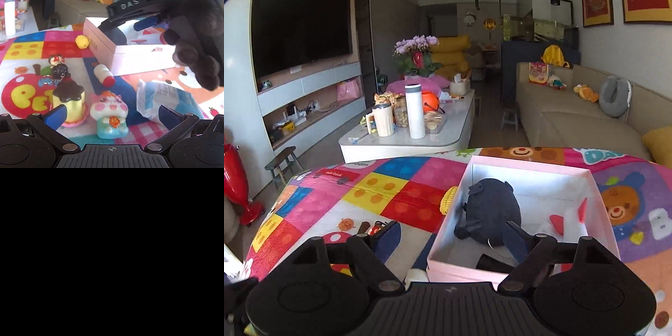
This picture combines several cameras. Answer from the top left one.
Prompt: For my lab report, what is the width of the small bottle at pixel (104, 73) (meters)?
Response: 0.026 meters

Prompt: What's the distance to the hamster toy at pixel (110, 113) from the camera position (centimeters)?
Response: 17.2 centimeters

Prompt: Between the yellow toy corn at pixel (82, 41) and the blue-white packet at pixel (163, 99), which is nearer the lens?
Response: the blue-white packet

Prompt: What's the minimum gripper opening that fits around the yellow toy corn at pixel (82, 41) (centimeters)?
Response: 3.4 centimeters

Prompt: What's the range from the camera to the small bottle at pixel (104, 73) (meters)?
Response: 0.249 meters

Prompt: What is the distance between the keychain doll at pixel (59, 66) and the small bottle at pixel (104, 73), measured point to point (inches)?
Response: 3.2 inches

